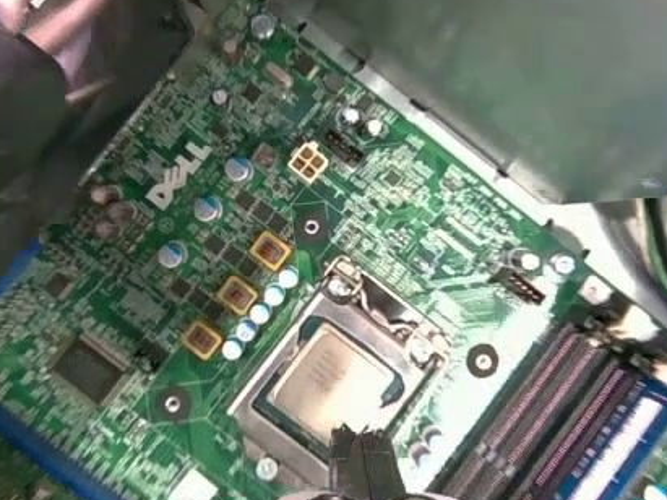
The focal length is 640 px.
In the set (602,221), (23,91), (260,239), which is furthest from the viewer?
(602,221)

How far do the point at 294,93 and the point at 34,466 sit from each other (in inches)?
5.74

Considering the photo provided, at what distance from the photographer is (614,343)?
0.217m

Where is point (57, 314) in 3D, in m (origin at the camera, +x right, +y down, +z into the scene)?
(-0.092, 0.021, 0.215)

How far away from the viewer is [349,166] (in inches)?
8.66

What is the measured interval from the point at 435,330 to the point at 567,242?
6.1 cm

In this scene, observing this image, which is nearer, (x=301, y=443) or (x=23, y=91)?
(x=23, y=91)

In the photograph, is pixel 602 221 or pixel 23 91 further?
pixel 602 221

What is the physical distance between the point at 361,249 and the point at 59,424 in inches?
4.60

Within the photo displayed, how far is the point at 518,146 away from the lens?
20.0 centimetres

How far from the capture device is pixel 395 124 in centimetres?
22.2

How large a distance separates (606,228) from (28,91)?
200 mm

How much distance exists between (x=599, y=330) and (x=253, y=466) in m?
0.124

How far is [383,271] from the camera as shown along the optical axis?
0.223 metres

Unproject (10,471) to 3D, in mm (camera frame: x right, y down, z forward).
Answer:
(-95, 65, 192)

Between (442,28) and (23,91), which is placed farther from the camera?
(442,28)

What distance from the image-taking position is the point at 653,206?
0.709ft

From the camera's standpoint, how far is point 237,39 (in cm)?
21.6

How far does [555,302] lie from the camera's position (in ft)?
0.745

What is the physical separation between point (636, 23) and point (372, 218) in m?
0.124

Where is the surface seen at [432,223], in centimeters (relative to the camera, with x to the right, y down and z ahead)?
(3.4, -0.9, 22.3)

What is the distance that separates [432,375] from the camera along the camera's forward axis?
22.4cm

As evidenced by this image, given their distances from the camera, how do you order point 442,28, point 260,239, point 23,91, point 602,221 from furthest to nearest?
1. point 602,221
2. point 260,239
3. point 442,28
4. point 23,91
